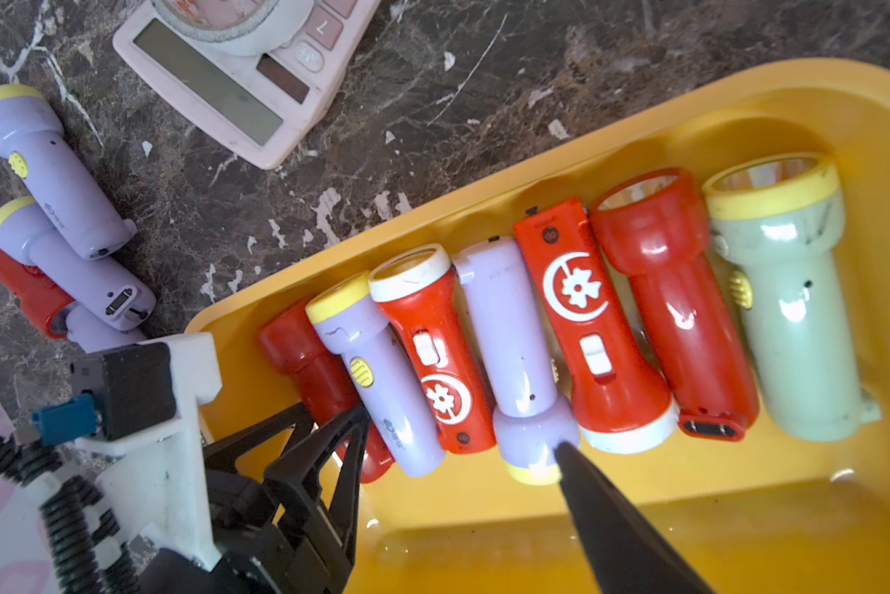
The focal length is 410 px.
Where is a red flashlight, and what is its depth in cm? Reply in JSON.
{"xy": [650, 222], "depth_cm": 17.0}
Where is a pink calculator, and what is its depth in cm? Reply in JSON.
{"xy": [256, 91], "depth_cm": 25.3}
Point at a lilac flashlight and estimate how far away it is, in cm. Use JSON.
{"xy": [109, 291], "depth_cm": 30.9}
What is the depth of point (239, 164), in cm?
28.3
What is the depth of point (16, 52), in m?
0.33
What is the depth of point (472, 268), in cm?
20.8
